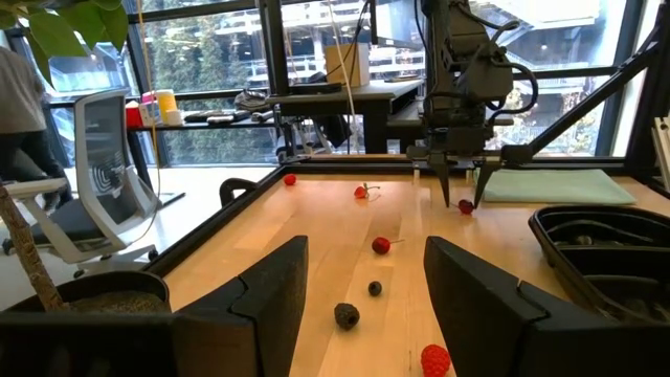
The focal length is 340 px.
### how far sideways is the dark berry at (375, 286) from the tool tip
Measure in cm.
Just about 3.2 cm right.

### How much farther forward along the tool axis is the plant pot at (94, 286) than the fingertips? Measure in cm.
Roughly 13.5 cm ahead of the tips.

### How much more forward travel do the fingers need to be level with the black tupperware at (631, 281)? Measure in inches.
8.1 in or so.

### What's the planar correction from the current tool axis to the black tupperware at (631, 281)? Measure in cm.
Shift 30.0 cm right and 15.4 cm down.

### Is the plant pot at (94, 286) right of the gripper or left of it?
It's left for the plant pot at (94, 286).

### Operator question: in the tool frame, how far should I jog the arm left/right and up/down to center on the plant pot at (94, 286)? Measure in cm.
Move 21.0 cm left and 11.1 cm down.

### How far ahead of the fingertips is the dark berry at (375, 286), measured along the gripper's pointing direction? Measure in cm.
Around 23.7 cm forward.

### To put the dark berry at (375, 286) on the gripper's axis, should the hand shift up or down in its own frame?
Move down.

